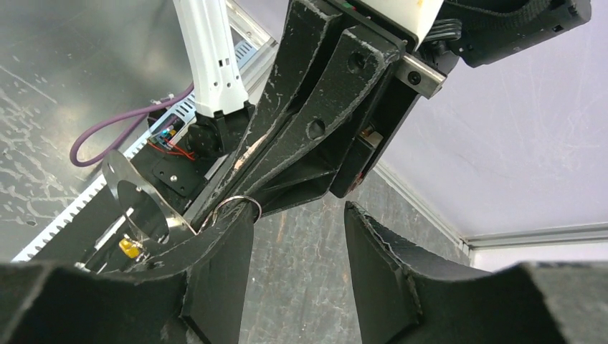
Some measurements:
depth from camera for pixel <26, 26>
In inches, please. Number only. 18.0
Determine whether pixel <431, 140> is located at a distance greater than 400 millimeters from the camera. yep
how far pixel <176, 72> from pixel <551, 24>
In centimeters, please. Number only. 54.5
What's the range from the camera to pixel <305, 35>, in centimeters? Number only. 13.0
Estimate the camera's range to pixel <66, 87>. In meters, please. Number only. 0.462
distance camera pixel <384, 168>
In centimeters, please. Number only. 81.6
